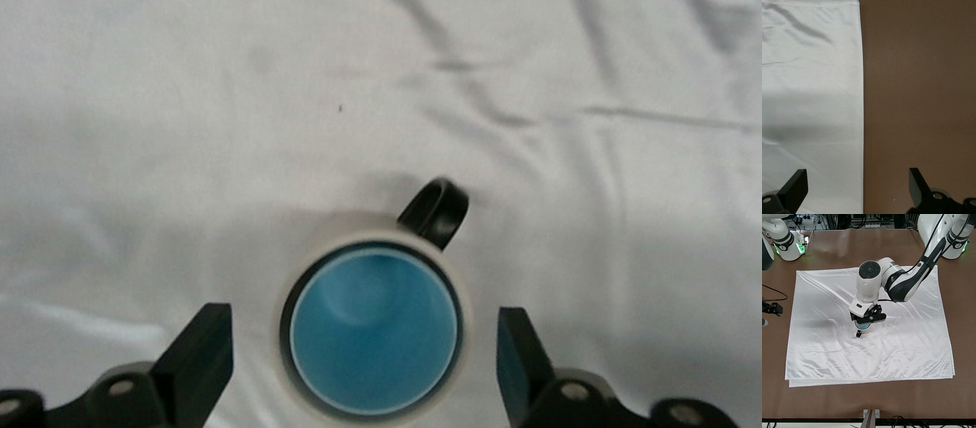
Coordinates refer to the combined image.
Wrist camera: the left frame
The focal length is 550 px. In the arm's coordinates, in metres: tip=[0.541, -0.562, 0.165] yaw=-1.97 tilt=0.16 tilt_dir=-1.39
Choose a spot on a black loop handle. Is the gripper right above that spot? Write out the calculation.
Black loop handle: at (438, 210)
Going straight down, the gripper lands at: (345, 236)
Offset right in the image ≈ 0.045 m
Offset up in the image ≈ 0.023 m
Image right, in the arm's axes = (cos(yaw), sin(yaw)) = (cos(-1.97), sin(-1.97)) = (-0.389, -0.921)
Image up, in the arm's axes = (-sin(yaw), cos(yaw)) = (0.921, -0.389)
Move = offset right · image right + offset up · image up = 0.045 · (-0.389, -0.921) + 0.023 · (0.921, -0.389) = (0.004, -0.050) m
Target = tip + move = (0.541, -0.562) + (0.004, -0.050) = (0.545, -0.612) m
Length of the move = √(0.004² + (-0.050)²) = 0.050 m
Lined up (within 0.02 m)? 0.050 ≥ 0.02, so no
